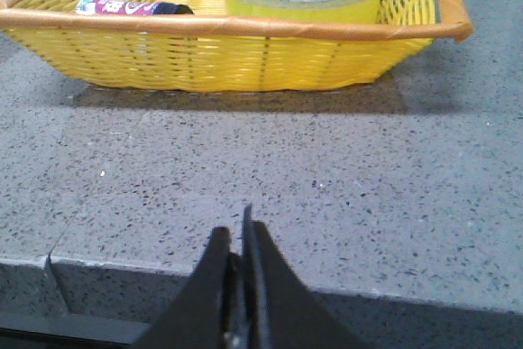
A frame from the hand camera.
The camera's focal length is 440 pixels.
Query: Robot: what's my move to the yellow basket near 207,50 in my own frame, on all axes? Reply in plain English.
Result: The TCP reaches the yellow basket near 207,50 after a tool-frame translation of 0.02 m left, 0.03 m up and 0.17 m forward.
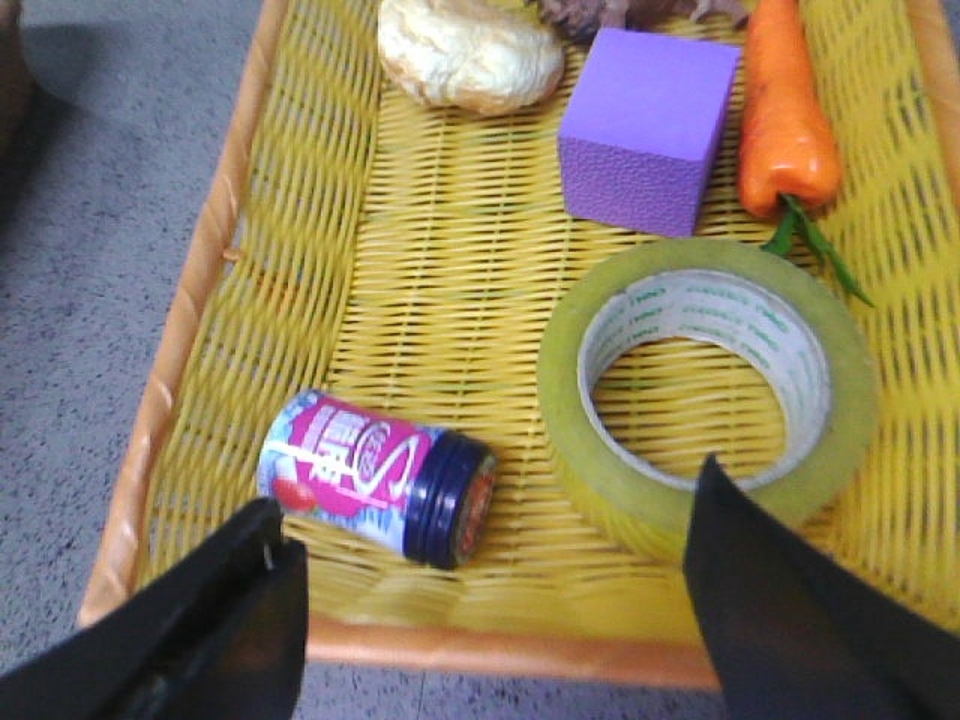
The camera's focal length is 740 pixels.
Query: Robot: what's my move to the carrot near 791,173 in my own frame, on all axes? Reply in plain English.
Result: The TCP reaches the carrot near 791,173 after a tool-frame translation of 0.12 m right, 0.03 m up and 0.21 m forward.
